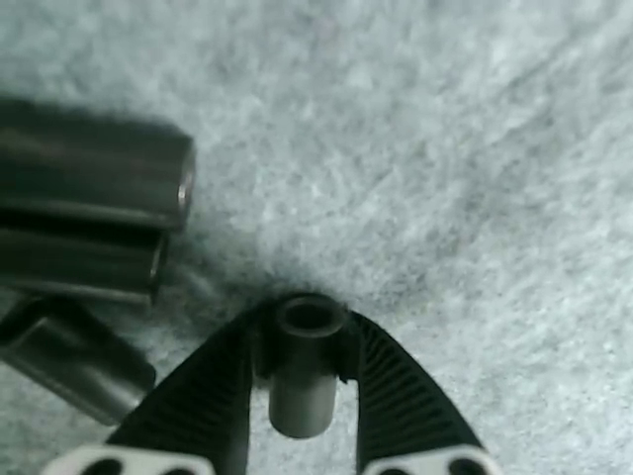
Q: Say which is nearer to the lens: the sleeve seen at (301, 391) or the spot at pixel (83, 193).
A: The spot at pixel (83, 193).
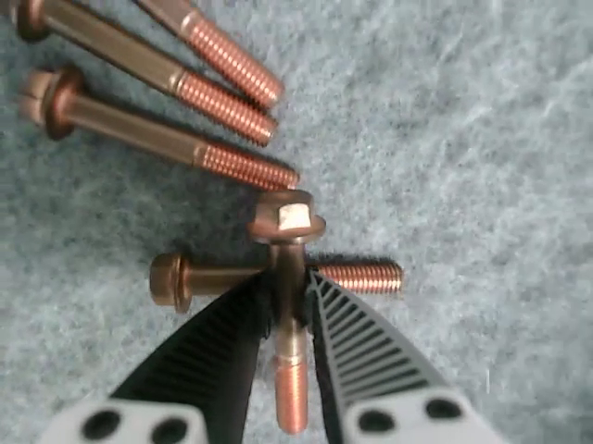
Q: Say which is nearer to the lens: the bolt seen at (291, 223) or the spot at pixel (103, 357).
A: The bolt seen at (291, 223).
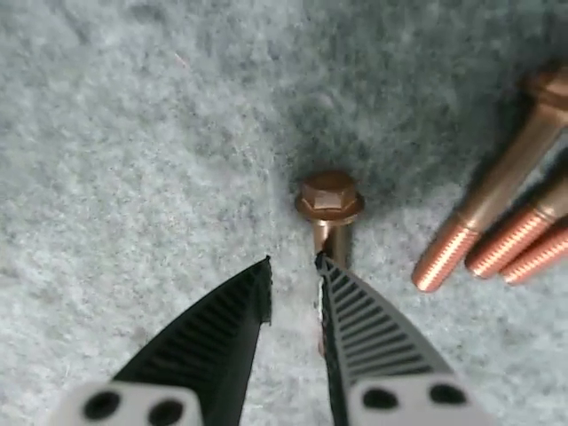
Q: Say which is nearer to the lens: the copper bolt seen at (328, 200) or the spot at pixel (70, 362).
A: The copper bolt seen at (328, 200).
